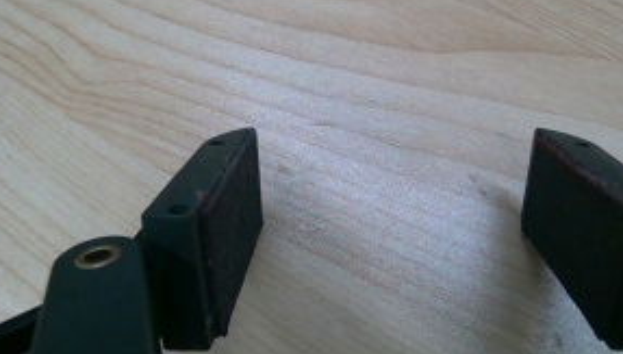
Operator: From this vantage point, how far off is the spot at (196, 294)?
[A] 3.6 centimetres [B] 6.8 centimetres [C] 13.0 centimetres
Robot: B
Operator: How far would I have to move to get from the spot at (615, 239) to the spot at (100, 242) in a straight line?
[A] 7.2 centimetres [B] 33.7 centimetres [C] 3.3 centimetres [D] 15.6 centimetres
Robot: A
Operator: Distance of the spot at (100, 242) from the lens?
[A] 3.5 centimetres [B] 25.5 centimetres [C] 6.8 centimetres [D] 13.2 centimetres
Robot: C
Operator: I need to know which of the spot at (374, 114) and the spot at (615, 239) is farther from the camera.
[A] the spot at (374, 114) [B] the spot at (615, 239)
Robot: A
Operator: Can you tell how far the spot at (517, 83) is from the camera?
[A] 11.9 centimetres [B] 45.8 centimetres [C] 23.3 centimetres [D] 89.7 centimetres
Robot: A
Operator: What's the camera depth reading for the spot at (22, 229)?
[A] 6.5 centimetres [B] 11.2 centimetres
Robot: B
Operator: How far from the spot at (374, 114) is the spot at (196, 294)?
[A] 6.8 centimetres [B] 3.4 centimetres
Robot: A
Operator: What's the distance from my viewpoint to the spot at (98, 159)?
[A] 55.1 centimetres [B] 11.8 centimetres [C] 25.5 centimetres
Robot: B
